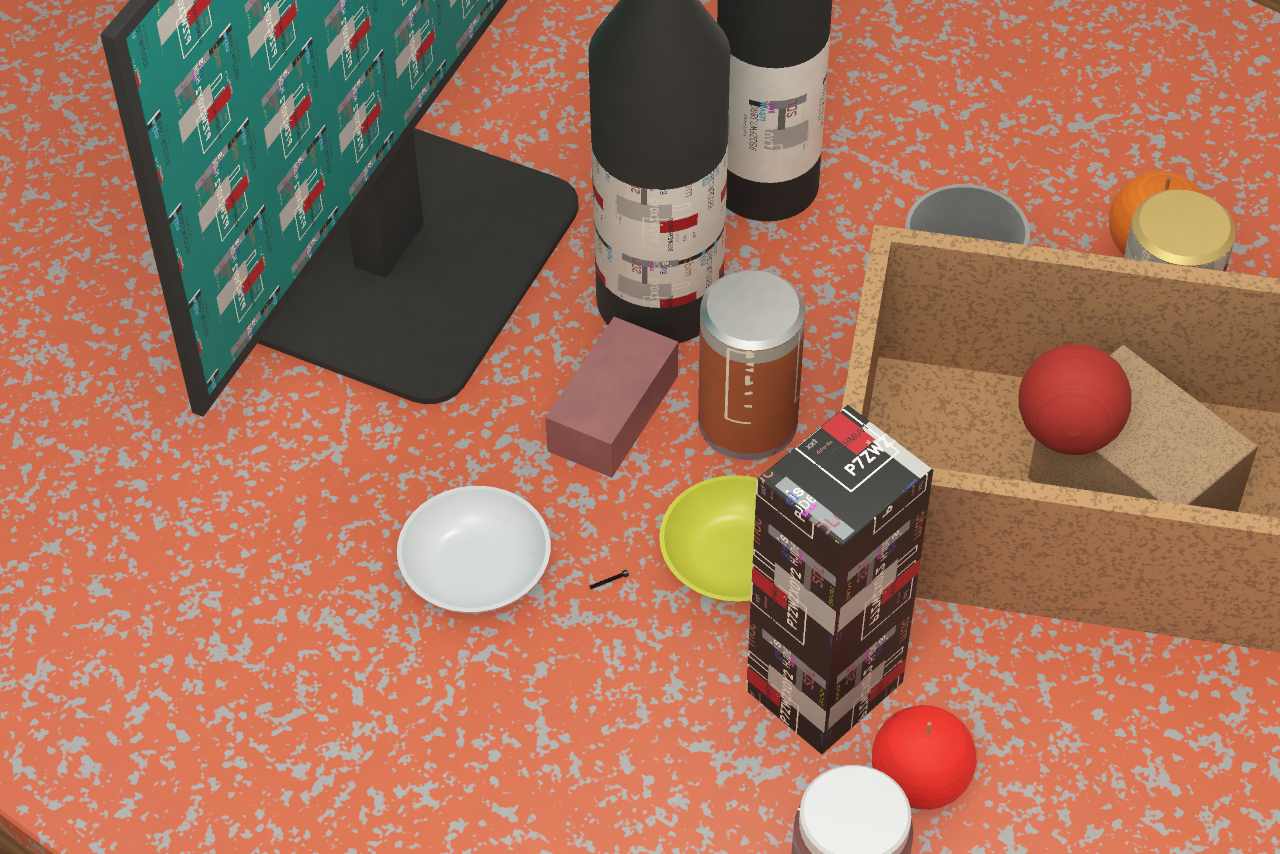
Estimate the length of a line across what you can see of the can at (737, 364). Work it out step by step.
True size: about 6.5 cm
Edge pixels: (699, 364), (801, 366)
Apparent size = sqrt((801 - 699)^2 + (366 - 364)^2) = 102 px
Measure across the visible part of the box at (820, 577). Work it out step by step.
True size: about 9.9 cm
Edge pixels: (752, 568), (915, 591)
Apparent size = sqrt((915 - 752)^2 + (591 - 568)^2) = 165 px
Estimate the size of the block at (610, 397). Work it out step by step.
True size: about 10.4 cm
Edge pixels: (570, 460), (653, 332)
Apparent size = sqrt((653 - 570)^2 + (460 - 332)^2) = 153 px
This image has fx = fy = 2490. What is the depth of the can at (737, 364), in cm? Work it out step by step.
Depth = focal length * true size / apparent size = 2490 * 6.5 / 102 = 158.7 cm
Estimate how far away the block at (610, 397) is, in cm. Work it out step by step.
Depth = focal length * true size / apparent size = 2490 * 10.4 / 153 = 169.3 cm
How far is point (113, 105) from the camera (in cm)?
184.4
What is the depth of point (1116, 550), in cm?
149.5
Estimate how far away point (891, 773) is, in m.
1.45
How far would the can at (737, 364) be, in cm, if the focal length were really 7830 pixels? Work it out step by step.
Depth = focal length * true size / apparent size = 7830 * 6.5 / 102 = 499.0 cm
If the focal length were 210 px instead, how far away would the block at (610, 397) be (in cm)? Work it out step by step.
Depth = focal length * true size / apparent size = 210 * 10.4 / 153 = 14.3 cm
